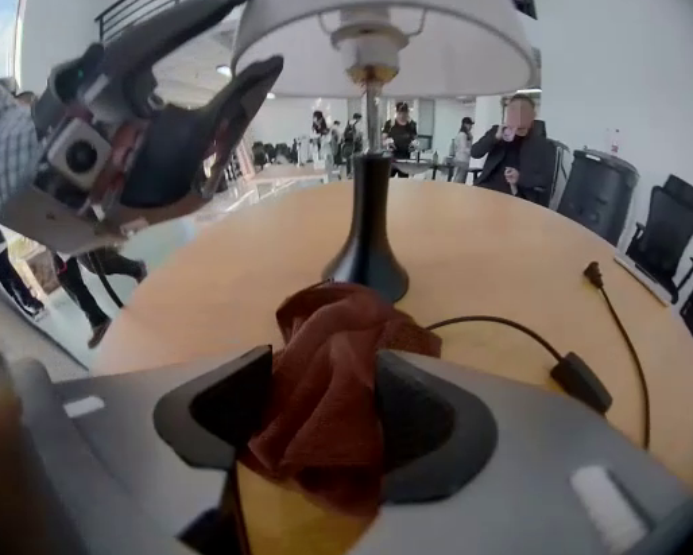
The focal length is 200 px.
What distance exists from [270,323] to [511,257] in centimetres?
33.8

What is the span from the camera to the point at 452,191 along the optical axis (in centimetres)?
53.6

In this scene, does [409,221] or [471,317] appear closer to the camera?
[471,317]

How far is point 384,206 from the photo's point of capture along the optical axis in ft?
0.58

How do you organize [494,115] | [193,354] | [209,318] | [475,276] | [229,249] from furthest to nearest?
[494,115], [229,249], [475,276], [209,318], [193,354]

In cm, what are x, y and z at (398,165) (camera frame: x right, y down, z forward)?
(71.8, -146.7, 242.0)

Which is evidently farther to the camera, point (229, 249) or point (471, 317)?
point (229, 249)

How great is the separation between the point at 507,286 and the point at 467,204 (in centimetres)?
31.9

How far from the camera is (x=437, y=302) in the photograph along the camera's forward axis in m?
0.20

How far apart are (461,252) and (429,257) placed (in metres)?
0.06

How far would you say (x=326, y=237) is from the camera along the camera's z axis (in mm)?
314

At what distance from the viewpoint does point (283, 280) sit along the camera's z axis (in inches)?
9.09

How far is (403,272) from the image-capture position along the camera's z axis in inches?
8.64

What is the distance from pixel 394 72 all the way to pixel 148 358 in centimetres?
32.3

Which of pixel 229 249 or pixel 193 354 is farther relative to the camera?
pixel 229 249

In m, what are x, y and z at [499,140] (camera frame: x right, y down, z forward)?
(1.107, -0.907, 1.068)

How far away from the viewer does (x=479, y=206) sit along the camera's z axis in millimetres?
441

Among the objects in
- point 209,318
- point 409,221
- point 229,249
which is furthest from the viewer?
point 409,221

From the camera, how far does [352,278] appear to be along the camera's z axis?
0.21 m

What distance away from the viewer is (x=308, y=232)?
32.9 centimetres

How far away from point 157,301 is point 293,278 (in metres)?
0.18

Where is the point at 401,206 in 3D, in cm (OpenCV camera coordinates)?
(12.2, -15.3, 42.5)

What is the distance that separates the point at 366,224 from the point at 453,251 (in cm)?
17.1
